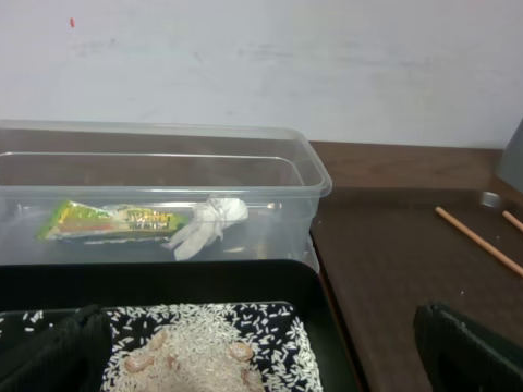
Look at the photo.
Which side of the fingers is the dark brown serving tray @ (402, 261) on, and how far over (inches)? Answer in JSON. Use signs: + is left.
=> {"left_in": -5.7}
how far till the fingertips are even with the black tray @ (0, 289)
[inches] Answer in JSON.
=> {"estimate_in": 5.2}
Determine if the end effector, advanced 7 inches along its pointing direction, would still be short of the dark brown serving tray @ (402, 261). Answer in JSON.
=> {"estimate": true}
lateral delta fingertips to the black tray @ (0, 289)
[inches] Answer in JSON. Positive means left.
=> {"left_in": 7.6}
